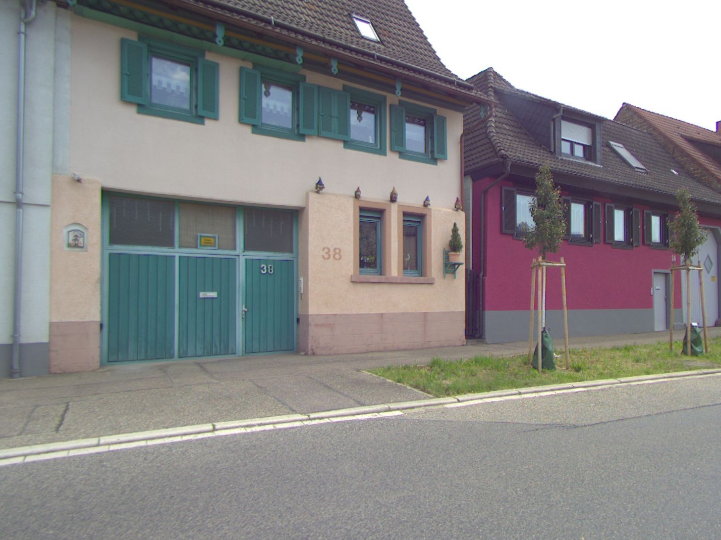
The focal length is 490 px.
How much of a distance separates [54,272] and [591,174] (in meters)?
12.7

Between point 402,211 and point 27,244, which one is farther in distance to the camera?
point 402,211

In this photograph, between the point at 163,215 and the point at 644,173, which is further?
the point at 644,173

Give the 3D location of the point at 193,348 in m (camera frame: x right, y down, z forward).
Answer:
(-3.14, 1.42, 9.39)

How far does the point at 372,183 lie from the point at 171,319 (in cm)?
502

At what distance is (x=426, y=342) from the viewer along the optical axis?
1140cm

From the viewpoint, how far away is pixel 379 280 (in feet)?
35.7

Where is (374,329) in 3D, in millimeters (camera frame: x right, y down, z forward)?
(331, 1262, 10768)

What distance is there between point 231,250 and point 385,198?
356 centimetres

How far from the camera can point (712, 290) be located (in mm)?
18386

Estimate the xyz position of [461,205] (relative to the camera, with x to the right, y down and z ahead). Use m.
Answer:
(2.69, -1.65, 12.86)

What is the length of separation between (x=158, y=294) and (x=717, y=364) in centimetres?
1016

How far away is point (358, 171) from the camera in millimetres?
10912

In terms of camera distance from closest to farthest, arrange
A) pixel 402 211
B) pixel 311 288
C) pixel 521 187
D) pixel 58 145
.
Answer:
1. pixel 58 145
2. pixel 311 288
3. pixel 402 211
4. pixel 521 187

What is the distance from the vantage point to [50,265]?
8.05 meters

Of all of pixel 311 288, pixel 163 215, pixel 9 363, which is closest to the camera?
pixel 9 363

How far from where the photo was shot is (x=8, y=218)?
25.6 feet

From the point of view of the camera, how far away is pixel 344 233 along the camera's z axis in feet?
34.5

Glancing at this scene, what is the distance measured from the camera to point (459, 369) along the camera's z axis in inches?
314

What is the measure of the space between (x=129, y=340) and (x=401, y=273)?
559 cm

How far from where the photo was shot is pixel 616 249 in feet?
49.5

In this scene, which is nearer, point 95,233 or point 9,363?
point 9,363

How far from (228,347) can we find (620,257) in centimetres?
1236
